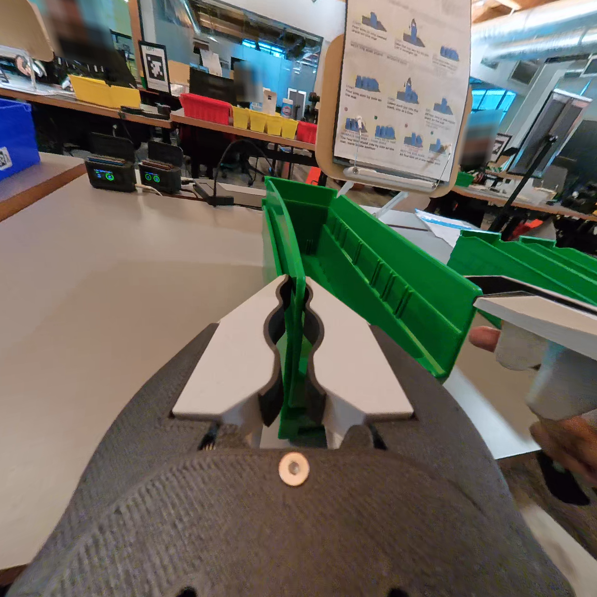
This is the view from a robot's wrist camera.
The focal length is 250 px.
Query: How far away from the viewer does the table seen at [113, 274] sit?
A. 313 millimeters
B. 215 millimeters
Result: A. 313 millimeters
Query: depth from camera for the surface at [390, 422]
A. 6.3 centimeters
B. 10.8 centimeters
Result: A. 6.3 centimeters
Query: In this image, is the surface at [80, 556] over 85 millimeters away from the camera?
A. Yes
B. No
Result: B. No
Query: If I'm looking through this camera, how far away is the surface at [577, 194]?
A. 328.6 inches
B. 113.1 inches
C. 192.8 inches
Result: B. 113.1 inches
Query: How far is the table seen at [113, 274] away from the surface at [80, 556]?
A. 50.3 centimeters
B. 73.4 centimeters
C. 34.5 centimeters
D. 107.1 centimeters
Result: C. 34.5 centimeters
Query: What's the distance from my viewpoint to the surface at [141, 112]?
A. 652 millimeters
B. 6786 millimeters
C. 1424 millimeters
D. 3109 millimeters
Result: C. 1424 millimeters
